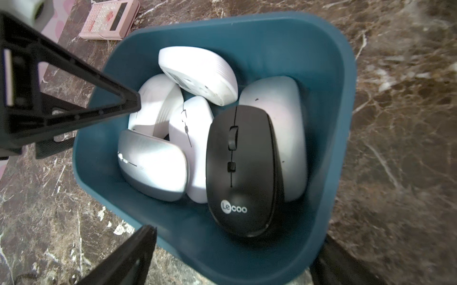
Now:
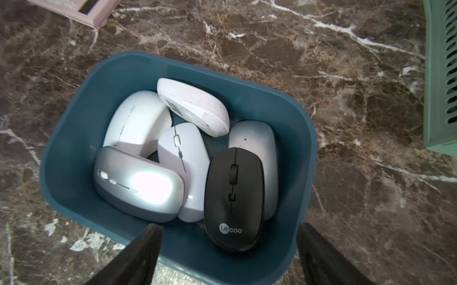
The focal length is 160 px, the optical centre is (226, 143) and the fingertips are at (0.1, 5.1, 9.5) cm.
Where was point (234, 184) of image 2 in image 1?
[234, 150]
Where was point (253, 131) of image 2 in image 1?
[268, 88]
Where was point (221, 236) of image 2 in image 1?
[224, 216]
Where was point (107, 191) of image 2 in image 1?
[124, 171]
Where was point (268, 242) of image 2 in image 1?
[293, 228]
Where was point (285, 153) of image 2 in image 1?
[317, 111]
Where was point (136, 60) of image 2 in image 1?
[140, 40]
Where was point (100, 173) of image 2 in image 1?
[118, 154]
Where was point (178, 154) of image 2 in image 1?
[184, 129]
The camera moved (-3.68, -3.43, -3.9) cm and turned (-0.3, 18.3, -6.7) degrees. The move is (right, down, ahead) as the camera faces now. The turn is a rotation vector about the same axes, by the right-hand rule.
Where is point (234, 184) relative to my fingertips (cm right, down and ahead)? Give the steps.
In image 1: (234, 150)
Lens distortion: small
With the camera's turn undone = (234, 150) rotated by (0.3, -18.3, 6.7) degrees = (181, 147)
Disparity in x = 181 - 234 = -53 px
Pixels from centre = 181 - 226 = -45 px
Depth = (focal length · move right - pixels from centre · move ahead) / disparity = (160 · (-3.68) - (-45) · (-3.9)) / (-53) = (-588.8 - 175.5) / (-53) = -764.3 / (-53) = 14.4 cm
Right of the camera ≈ 0.8 cm
Down from the camera ≈ 3.5 cm
Offset = (right, down, depth) - fingertips = (0.8, 3.5, 14.4) - (0.1, 5.1, 9.5) = (0.7, -1.6, 4.9) cm
Is that point where the fingertips would close? no
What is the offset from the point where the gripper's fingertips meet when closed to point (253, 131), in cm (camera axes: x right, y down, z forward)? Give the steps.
In image 1: (268, 88)
Lens distortion: small
With the camera's turn undone = (268, 88) rotated by (0.3, -18.3, 6.7) degrees = (222, 91)
Disparity in y = 91 - 131 = -40 px
Pixels from centre = 91 - 143 = -52 px
Depth = (focal length · move down - pixels from centre · move ahead) / disparity = (160 · (-3.43) - (-52) · (-3.9)) / (-40) = (-548.8 - 202.8) / (-40) = -751.6 / (-40) = 18.8 cm
Right of the camera = (x - centre x) · depth / focal length = (253 - 226) · 18.8 / 160 = 3.2 cm
Down from the camera = (y - centre y) · depth / focal length = (131 - 143) · 18.8 / 160 = -1.4 cm
Offset = (right, down, depth) - fingertips = (3.2, -1.4, 18.8) - (0.1, 5.1, 9.5) = (3.1, -6.5, 9.3) cm
Is that point where the fingertips would close? no
